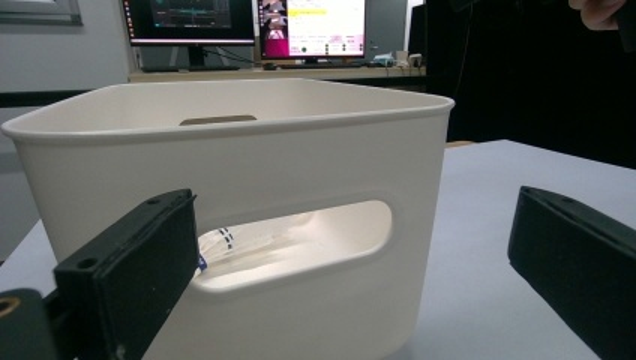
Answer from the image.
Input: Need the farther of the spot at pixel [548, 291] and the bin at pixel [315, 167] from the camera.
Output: The bin at pixel [315, 167].
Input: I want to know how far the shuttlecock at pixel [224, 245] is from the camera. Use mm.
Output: 287 mm.
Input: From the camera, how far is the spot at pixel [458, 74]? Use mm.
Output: 1484 mm.
